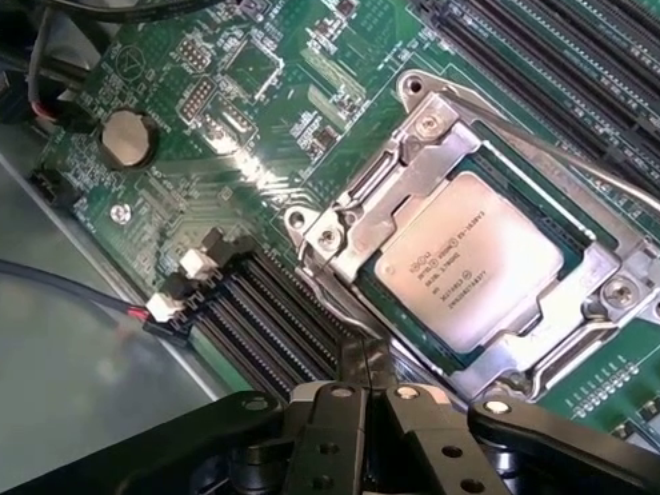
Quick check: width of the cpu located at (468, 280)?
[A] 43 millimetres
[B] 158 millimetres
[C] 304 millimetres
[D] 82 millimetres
A
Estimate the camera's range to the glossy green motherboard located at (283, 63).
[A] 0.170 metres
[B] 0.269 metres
A
